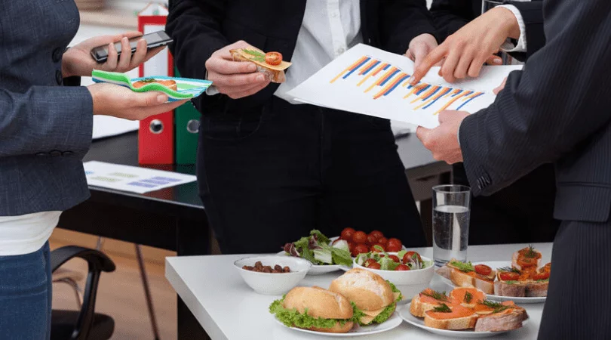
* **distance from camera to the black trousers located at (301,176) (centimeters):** 232.1
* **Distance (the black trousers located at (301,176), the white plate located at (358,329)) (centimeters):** 45.3
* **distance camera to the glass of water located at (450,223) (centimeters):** 216.0
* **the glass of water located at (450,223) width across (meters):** 0.058
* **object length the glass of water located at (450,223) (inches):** 5.0
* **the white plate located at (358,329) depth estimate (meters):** 1.935
